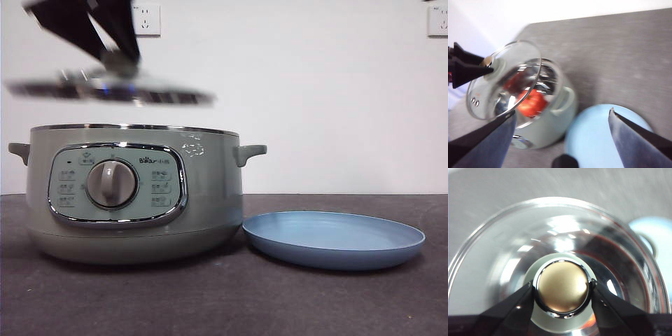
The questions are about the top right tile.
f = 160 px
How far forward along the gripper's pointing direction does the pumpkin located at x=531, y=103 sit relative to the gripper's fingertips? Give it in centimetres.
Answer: About 27 centimetres.
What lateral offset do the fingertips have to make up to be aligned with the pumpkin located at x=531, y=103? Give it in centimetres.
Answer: 8 centimetres left or so.
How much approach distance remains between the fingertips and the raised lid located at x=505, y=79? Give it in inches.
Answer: Approximately 13 inches.
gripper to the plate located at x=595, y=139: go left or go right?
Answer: Looks like right.
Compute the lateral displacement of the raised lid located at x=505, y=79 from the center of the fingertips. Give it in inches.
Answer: Something like 7 inches left.
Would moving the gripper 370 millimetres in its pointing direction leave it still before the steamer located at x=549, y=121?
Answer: no
